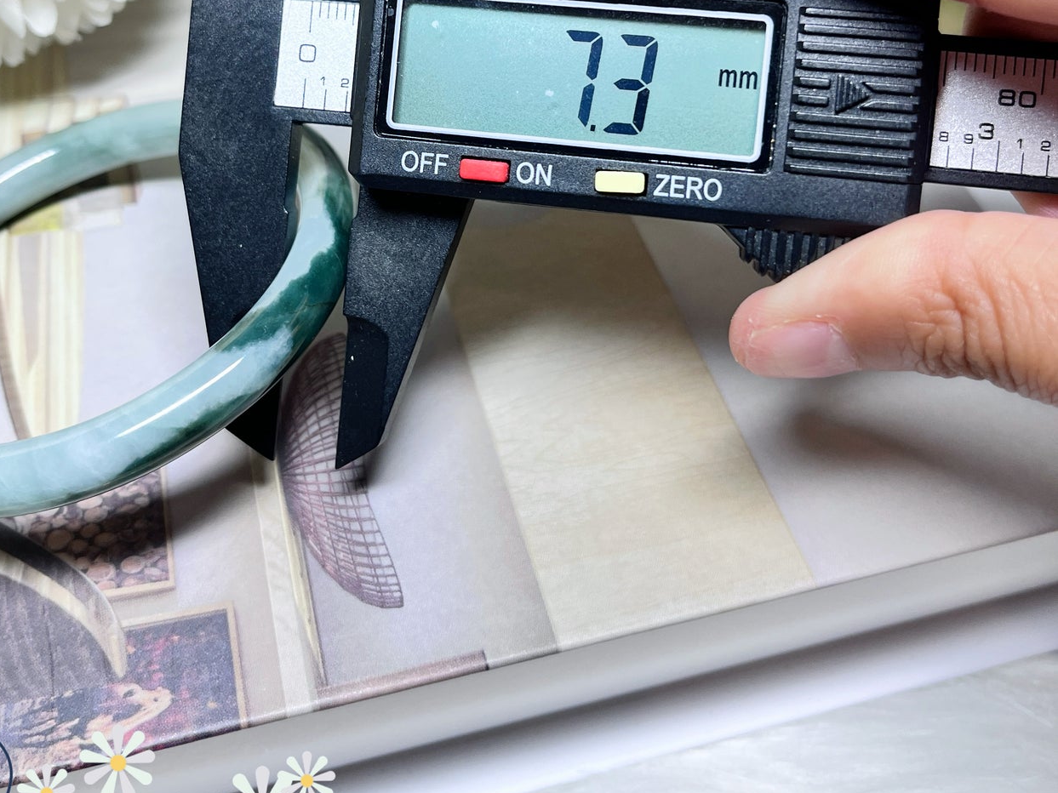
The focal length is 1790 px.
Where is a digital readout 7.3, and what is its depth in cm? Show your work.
Pixel: (581, 75)
Endpoints: (394, 58), (765, 88)
Size in pixels = √((765 − 394)² + (88 − 58)²) = 372 px
Physical size ≈ 4.2 cm
Distance from the camera = focal length × physical size ÷ size in pixels = 1790 × 4.2 ÷ 372 = 20.2 cm
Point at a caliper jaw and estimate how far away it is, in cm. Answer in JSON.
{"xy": [243, 91], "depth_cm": 20.7}
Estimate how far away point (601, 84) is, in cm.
19.9
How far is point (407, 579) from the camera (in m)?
0.21
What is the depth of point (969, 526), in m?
0.21
